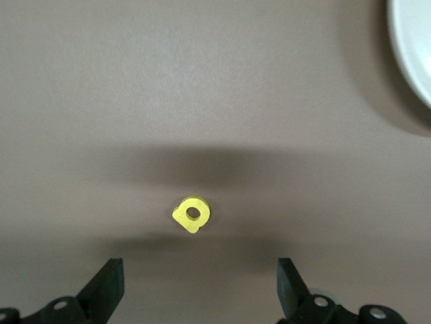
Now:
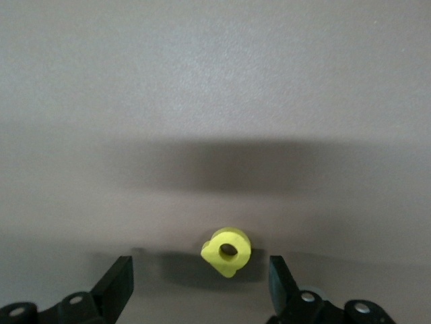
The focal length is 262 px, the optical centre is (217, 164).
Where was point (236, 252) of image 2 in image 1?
[199, 214]
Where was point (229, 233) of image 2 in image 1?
[194, 199]
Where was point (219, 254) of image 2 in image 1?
[186, 215]
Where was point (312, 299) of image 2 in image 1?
on the gripper
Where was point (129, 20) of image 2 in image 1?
[119, 35]
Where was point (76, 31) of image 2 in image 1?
[75, 40]
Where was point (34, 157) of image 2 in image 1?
[34, 139]
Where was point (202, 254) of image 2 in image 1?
[173, 215]
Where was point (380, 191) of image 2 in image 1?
[300, 168]
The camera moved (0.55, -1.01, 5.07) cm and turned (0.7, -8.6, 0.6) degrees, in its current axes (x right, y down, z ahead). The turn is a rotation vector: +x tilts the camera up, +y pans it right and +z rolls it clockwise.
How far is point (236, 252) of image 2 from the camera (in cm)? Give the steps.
In image 1: (199, 214)
Lens distortion: small
Corrected for the turn = (199, 214) rotated by (-0.7, 8.6, -0.6) degrees = (239, 217)
Shift in y = 217 − 252 = -35 px
Pixels from centre = 217 − 164 = 53 px
Depth = (focal length × move down − pixels from centre × move ahead) / shift = (262 × (-1.01) − 53 × 5.07) / (-35) = (-264.62 − 268.71) / (-35) = -533.33 / (-35) = 15.2 cm
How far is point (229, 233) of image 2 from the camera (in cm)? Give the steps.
In image 1: (194, 199)
Lens distortion: small
Corrected for the turn = (194, 199) rotated by (-0.7, 8.6, -0.6) degrees = (234, 202)
Shift in y = 202 − 233 = -31 px
Pixels from centre = 202 − 164 = 38 px
Depth = (focal length × move down − pixels from centre × move ahead) / shift = (262 × (-1.01) − 38 × 5.07) / (-31) = (-264.62 − 192.66) / (-31) = -457.28 / (-31) = 14.8 cm
